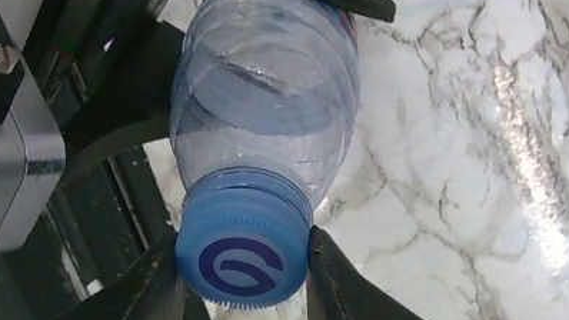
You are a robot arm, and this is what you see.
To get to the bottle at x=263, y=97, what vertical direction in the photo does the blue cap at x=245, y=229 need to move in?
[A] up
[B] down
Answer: [A]
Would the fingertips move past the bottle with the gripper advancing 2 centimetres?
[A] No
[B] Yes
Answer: [A]
